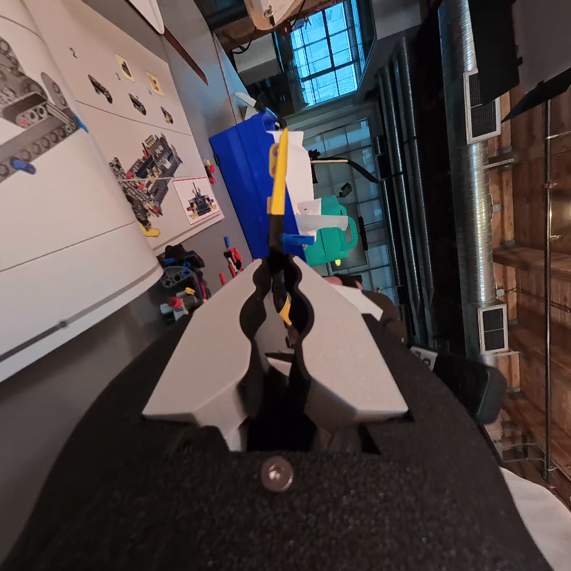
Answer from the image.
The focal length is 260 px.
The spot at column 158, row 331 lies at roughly 0.21 m from the camera.
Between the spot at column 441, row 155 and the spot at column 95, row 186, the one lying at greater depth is the spot at column 441, row 155.
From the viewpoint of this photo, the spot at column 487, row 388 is 0.19 m away.
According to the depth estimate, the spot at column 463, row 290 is 3.78 m from the camera.
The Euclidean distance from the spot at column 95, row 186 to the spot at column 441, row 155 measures 5.77 m.
